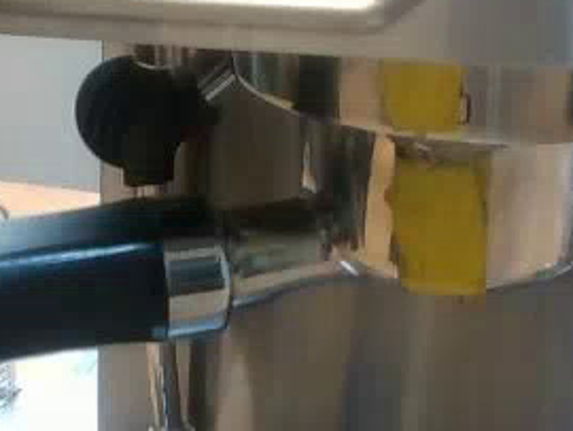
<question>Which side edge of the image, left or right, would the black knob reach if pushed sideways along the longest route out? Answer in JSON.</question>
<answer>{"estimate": "right"}</answer>
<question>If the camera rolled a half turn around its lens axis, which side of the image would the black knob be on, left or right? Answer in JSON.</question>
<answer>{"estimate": "right"}</answer>
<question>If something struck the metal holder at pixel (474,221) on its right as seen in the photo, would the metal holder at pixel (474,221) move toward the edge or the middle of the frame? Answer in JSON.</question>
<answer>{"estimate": "the middle"}</answer>
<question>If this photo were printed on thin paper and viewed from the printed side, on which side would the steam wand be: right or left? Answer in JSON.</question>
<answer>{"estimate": "left"}</answer>
